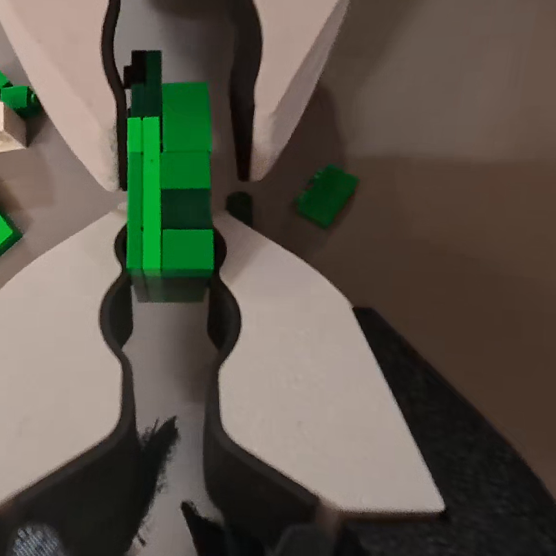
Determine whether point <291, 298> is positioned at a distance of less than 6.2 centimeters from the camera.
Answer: no
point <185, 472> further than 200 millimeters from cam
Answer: no
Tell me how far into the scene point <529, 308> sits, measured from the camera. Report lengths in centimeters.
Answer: 16 centimeters
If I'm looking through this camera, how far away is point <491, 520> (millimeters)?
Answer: 70 millimeters
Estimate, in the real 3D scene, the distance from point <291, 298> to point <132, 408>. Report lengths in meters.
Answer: 0.04 meters
